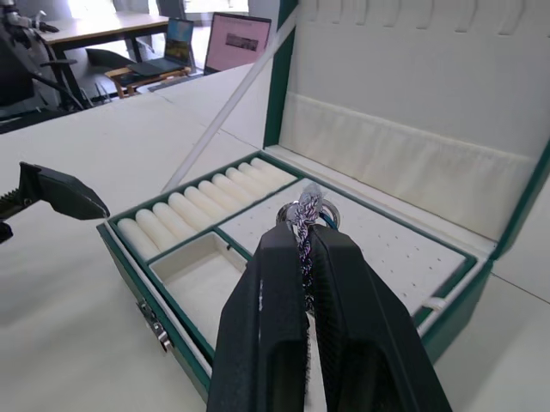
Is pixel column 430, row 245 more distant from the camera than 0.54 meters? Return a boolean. false
